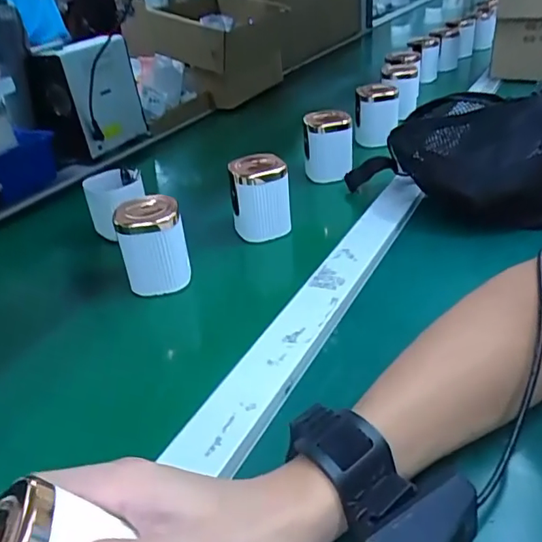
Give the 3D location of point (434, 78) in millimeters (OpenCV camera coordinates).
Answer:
(315, -372, 1009)

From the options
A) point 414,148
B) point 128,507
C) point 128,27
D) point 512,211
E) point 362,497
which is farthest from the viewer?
point 128,27

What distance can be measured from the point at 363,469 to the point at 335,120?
45.1 cm

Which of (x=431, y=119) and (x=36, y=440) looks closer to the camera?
(x=36, y=440)

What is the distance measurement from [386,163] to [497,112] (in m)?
0.13

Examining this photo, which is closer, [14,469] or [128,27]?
[14,469]

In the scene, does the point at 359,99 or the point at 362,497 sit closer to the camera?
the point at 362,497

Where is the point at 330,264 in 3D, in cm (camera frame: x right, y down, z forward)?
(5.3, -0.6, 46.6)

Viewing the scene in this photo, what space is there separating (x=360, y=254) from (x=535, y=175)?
0.624ft

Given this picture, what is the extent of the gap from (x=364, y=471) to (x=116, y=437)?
0.29 meters

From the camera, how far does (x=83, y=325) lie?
45.4 cm

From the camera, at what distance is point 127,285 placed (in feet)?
1.55

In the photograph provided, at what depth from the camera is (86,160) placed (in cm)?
72.9

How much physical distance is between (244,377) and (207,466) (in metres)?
0.07

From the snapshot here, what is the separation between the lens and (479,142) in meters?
0.50

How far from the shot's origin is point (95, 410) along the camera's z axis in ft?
1.49

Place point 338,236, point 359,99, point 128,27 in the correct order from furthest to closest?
point 128,27 > point 359,99 > point 338,236

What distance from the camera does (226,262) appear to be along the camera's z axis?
52.3 cm

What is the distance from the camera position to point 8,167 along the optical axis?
0.62 meters

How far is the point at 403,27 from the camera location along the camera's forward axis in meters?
1.89

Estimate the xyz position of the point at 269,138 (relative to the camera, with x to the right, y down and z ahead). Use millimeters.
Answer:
(-3, -240, 946)

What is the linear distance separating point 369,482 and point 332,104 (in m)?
1.00

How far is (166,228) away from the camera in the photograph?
0.44 metres
